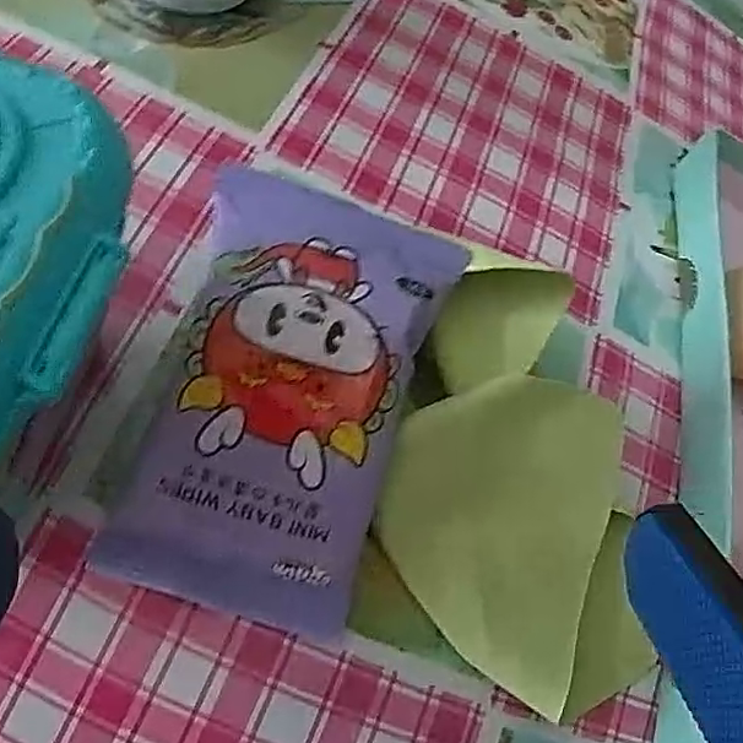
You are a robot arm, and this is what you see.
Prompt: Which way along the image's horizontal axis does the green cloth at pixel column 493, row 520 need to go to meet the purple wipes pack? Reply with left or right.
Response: Left

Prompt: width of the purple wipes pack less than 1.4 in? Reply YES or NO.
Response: NO

